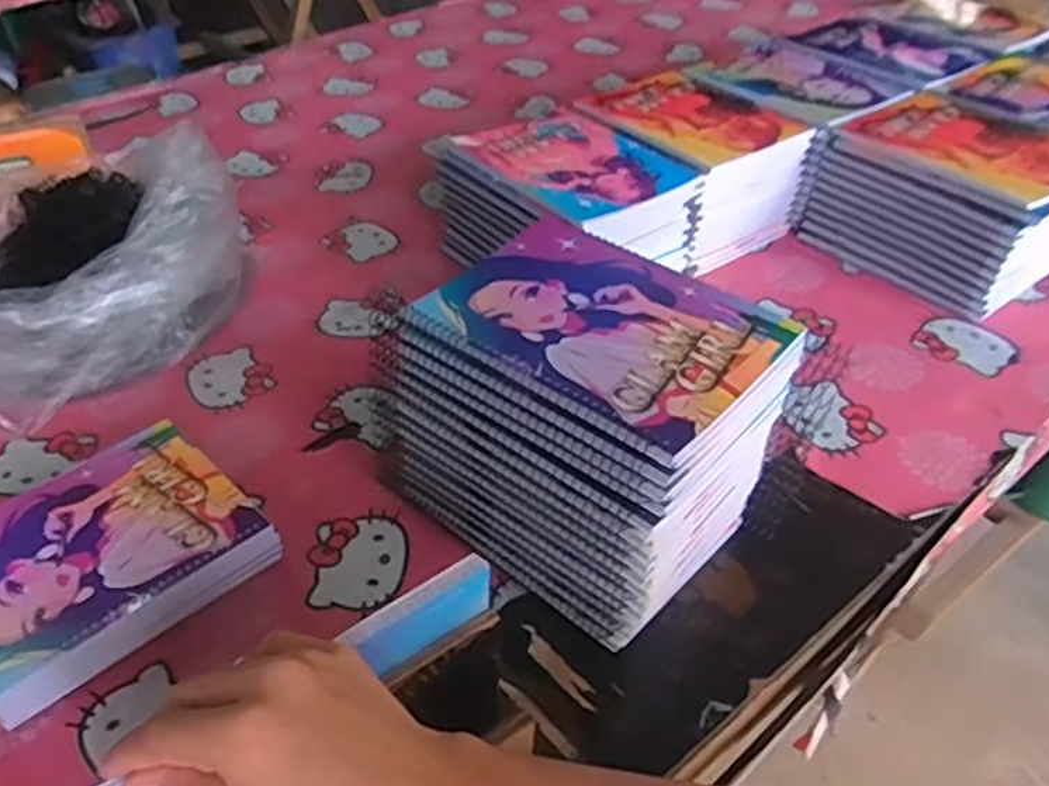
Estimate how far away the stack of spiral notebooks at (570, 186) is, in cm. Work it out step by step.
Opposite edges: (435, 193), (704, 183)
Actual span ≈ 26.7 cm
Span in pixels = sqrt((704 - 435)^2 + (193 - 183)^2) = 269 px
Focal length ≈ 830 px
Distance = focal length * actual span / span in pixels = 830 * 26.7 / 269 = 82.4 cm
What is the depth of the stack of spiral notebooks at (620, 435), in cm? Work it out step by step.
Opposite edges: (383, 349), (747, 506)
Actual span ≈ 26.6 cm
Span in pixels = sqrt((747 - 383)^2 + (506 - 349)^2) = 396 px
Distance = focal length * actual span / span in pixels = 830 * 26.6 / 396 = 55.8 cm
